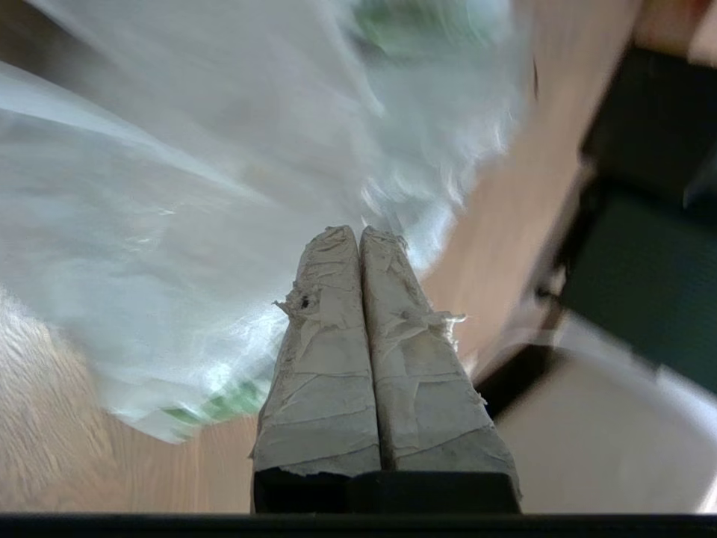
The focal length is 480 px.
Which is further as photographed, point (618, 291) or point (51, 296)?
point (618, 291)

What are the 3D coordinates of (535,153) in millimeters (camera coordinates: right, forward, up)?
(364, 1032, 239)

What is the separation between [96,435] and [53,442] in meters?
0.053

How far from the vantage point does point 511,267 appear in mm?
1284

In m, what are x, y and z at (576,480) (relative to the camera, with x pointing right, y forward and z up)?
(0.604, 1.388, -0.593)

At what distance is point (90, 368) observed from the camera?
0.519 m

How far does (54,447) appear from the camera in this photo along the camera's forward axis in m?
0.543

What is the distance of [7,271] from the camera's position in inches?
15.77

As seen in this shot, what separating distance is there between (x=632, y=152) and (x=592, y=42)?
0.343m

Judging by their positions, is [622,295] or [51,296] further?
[622,295]

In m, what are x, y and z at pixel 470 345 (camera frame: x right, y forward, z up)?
(0.305, 1.367, -0.214)

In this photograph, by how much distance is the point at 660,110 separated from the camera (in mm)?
1129

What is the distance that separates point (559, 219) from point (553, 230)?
1.35 inches

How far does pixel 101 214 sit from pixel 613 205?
131.3 centimetres

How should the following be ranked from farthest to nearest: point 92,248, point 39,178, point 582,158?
1. point 582,158
2. point 92,248
3. point 39,178

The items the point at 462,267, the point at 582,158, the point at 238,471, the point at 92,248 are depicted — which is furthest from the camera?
the point at 582,158

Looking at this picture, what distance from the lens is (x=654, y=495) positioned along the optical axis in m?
1.378

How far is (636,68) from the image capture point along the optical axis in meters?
1.121

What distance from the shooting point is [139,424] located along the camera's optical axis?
0.622 meters

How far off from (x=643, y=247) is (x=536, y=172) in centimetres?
46.5

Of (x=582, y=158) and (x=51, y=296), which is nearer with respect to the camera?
(x=51, y=296)

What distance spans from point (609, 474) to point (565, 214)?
0.749 m

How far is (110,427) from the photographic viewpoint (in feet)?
1.938
